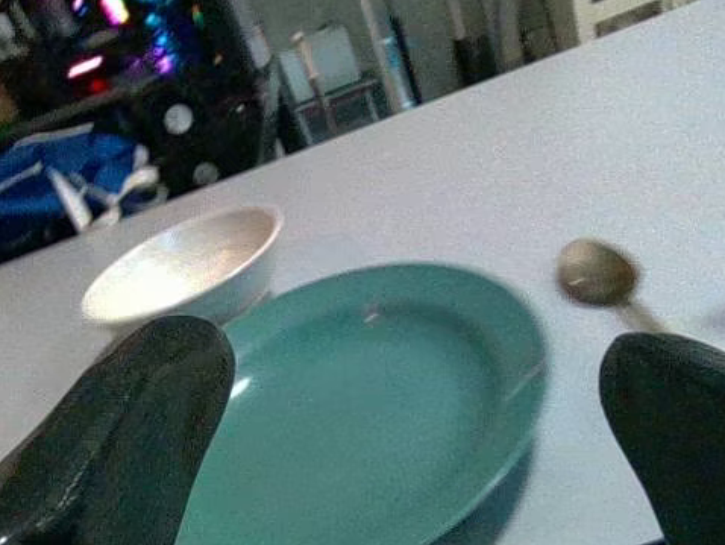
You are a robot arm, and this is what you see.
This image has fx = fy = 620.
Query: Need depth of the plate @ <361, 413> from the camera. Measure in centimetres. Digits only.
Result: 30.1
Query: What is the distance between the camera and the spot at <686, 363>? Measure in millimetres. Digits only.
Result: 82
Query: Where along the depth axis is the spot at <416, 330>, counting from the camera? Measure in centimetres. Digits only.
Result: 33.6
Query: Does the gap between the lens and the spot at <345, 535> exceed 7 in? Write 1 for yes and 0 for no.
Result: 1
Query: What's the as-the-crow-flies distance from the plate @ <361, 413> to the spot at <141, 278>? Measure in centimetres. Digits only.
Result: 22.5
